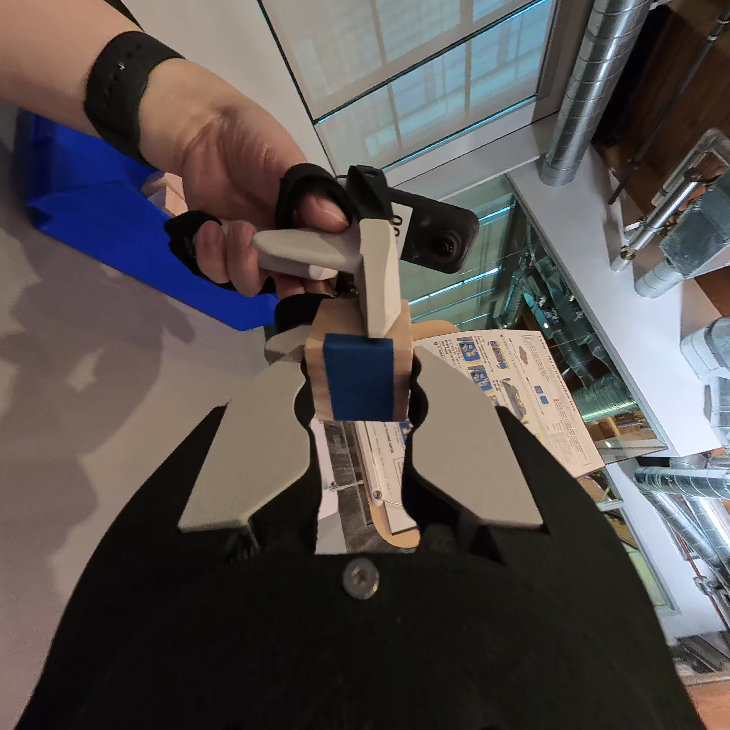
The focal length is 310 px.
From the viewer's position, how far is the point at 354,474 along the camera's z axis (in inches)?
114.35

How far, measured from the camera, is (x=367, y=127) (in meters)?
2.788

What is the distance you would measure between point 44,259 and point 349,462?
2.812 meters

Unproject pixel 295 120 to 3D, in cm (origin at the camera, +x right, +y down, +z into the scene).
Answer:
(-57.8, -203.8, 255.1)

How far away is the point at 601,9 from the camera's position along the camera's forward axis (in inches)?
73.31

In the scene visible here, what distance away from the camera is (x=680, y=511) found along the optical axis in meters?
2.662

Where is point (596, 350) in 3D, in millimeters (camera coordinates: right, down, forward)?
(2477, -152, 3274)

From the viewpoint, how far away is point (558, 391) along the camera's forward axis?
59.0 centimetres

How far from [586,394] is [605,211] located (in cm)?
230.8

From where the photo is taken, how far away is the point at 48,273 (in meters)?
0.254

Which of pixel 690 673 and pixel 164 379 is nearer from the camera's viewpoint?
pixel 164 379

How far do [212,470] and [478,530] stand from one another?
6.1 cm

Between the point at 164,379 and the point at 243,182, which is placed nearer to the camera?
the point at 243,182

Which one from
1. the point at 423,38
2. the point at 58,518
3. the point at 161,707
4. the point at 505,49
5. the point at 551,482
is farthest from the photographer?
the point at 505,49

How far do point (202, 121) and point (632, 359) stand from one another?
3.119 m

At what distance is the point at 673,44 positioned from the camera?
7.309 ft

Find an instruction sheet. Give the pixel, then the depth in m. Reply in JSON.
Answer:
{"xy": [513, 395], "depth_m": 0.534}

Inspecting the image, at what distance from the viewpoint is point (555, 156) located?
2750 millimetres
